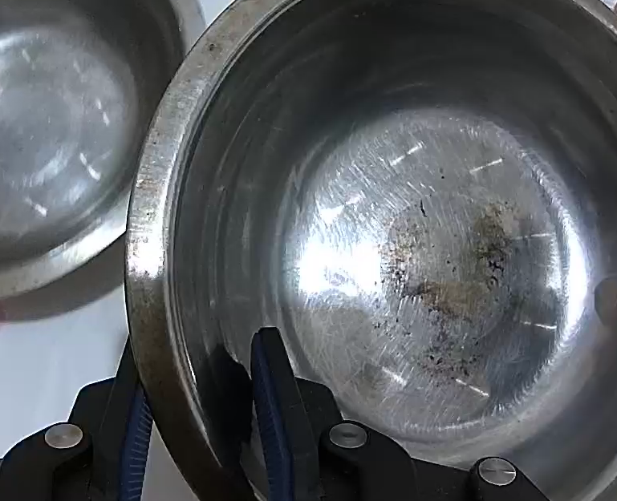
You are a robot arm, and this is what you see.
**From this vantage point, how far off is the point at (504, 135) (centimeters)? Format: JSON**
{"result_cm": 17.0}

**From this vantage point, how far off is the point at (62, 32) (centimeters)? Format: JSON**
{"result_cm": 21.3}

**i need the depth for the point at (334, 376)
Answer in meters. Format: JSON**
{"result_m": 0.151}

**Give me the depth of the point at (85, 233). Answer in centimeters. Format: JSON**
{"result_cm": 15.3}

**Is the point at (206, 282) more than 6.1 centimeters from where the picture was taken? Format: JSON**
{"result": true}

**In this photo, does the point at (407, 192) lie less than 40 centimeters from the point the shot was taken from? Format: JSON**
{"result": true}

